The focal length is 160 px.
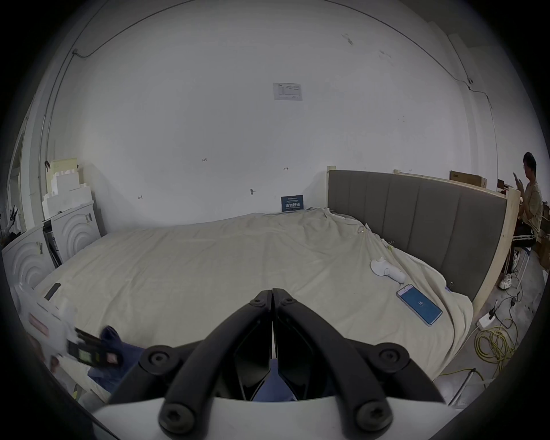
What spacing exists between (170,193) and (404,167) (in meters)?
2.320

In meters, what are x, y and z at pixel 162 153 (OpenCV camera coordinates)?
(-0.895, -0.532, 1.025)

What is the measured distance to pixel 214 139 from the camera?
3.506ft

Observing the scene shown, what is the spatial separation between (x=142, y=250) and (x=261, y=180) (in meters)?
0.939

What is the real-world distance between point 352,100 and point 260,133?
912mm

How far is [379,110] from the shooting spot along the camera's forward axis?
114.2 cm

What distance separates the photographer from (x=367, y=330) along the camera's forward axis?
275 millimetres

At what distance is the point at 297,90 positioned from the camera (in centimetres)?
102.8

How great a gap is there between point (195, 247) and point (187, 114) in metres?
1.023

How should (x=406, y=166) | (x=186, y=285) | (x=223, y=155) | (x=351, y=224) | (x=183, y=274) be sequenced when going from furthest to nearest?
(x=406, y=166)
(x=223, y=155)
(x=351, y=224)
(x=183, y=274)
(x=186, y=285)

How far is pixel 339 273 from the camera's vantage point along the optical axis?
0.478m

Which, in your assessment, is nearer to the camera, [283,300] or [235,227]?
[283,300]

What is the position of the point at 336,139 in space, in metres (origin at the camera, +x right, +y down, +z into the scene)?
(0.508, -0.673, 1.194)

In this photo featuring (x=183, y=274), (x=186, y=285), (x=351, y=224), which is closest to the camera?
(x=186, y=285)

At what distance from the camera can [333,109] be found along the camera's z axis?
1110 millimetres

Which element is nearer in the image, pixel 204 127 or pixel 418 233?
pixel 418 233

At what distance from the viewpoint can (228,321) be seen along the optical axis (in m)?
0.066

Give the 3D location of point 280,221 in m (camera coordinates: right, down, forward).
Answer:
(0.031, 0.007, 1.010)

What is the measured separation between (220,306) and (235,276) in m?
0.138

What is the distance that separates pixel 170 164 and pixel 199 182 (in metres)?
0.297

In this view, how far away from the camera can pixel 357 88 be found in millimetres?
1056

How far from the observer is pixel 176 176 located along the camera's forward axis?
3.607 ft

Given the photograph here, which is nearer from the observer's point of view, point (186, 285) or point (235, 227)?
point (186, 285)
